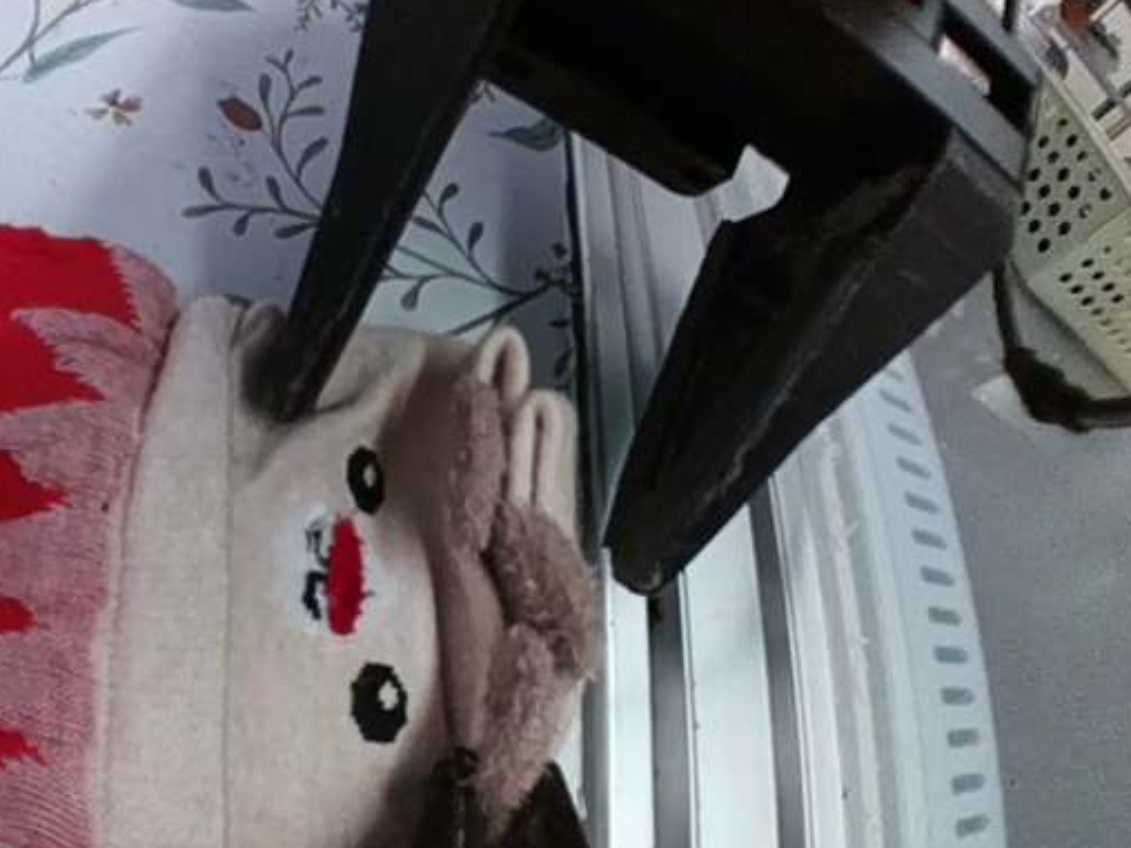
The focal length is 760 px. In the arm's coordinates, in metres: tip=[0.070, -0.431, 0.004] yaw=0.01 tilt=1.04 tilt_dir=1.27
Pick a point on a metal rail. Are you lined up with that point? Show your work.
Metal rail: pixel (769, 753)
Where the gripper would land, going straight down: (473, 792)
Gap right in the picture ~ 0.062 m
Gap up in the picture ~ 0.005 m
Picture right, in the arm's axes = (cos(yaw), sin(yaw)) = (cos(0.01), sin(0.01)) = (1.000, 0.010)
Picture up, in the arm's axes = (-sin(yaw), cos(yaw)) = (-0.010, 1.000)
Move = gap right * picture right + gap up * picture up = 0.062 * (1.000, 0.010) + 0.005 * (-0.010, 1.000) = (0.062, 0.006) m
Target = tip + move = (0.070, -0.431) + (0.062, 0.006) = (0.132, -0.425) m
Distance to move = sqrt(0.062**2 + 0.006**2) = 0.062 m
Lined up (within 0.02 m)? 0.062 >= 0.02, so no
